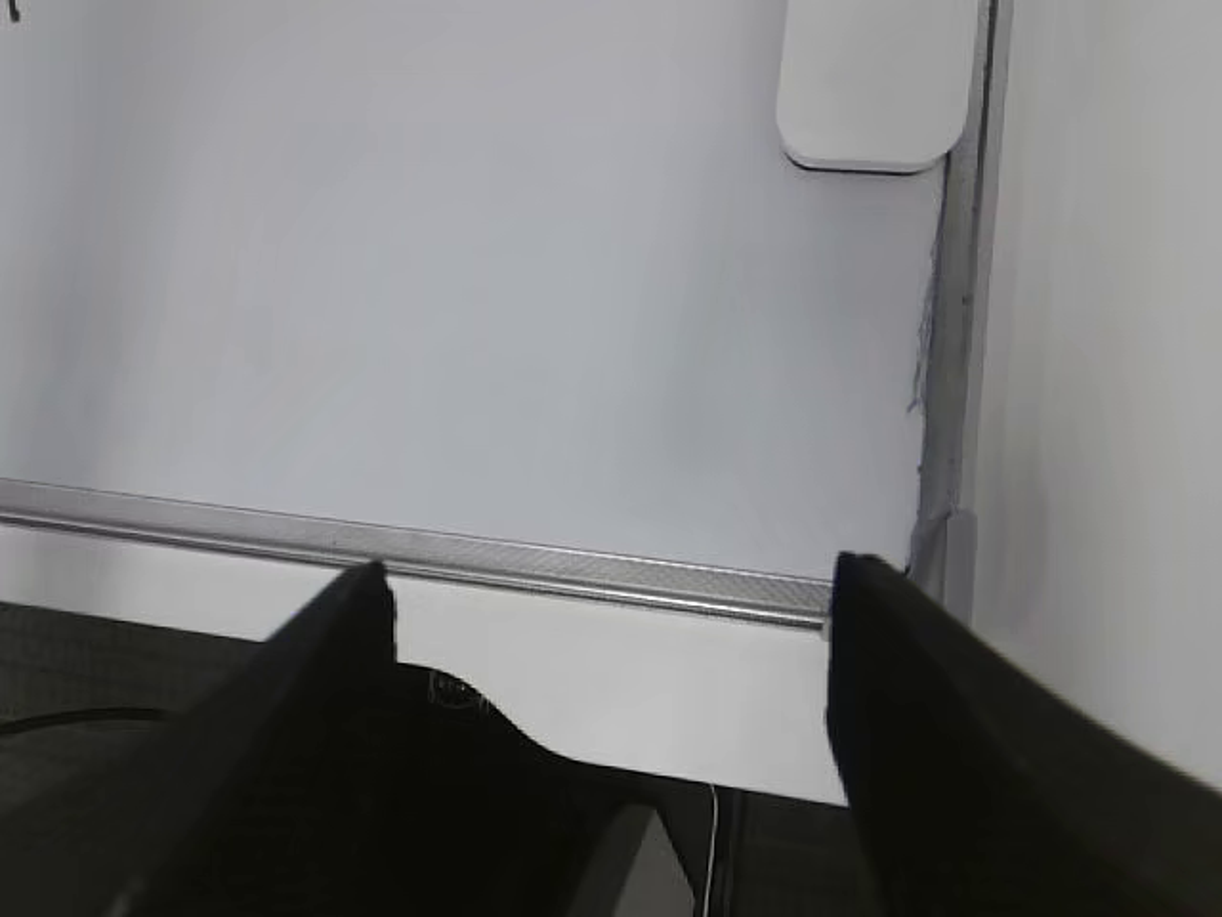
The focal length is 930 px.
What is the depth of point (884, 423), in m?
0.332
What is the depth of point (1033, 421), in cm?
32.9
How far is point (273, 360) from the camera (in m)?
0.379
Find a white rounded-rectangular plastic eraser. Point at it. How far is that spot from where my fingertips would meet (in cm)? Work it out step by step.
Where the fingertips would meet: at (606, 620), depth ≈ 12.1 cm
White rounded-rectangular plastic eraser: at (875, 71), depth ≈ 32.9 cm
Ahead = object depth - fingertip depth = 32.9 - 12.1 = 20.8 cm
Right of the fingertips ≈ 9.2 cm
Down from the fingertips ≈ -14.8 cm
Total distance = √(ahead² + right² + down²) = √(20.8² + 9.2² + (-14.8)²) = 27.1 cm
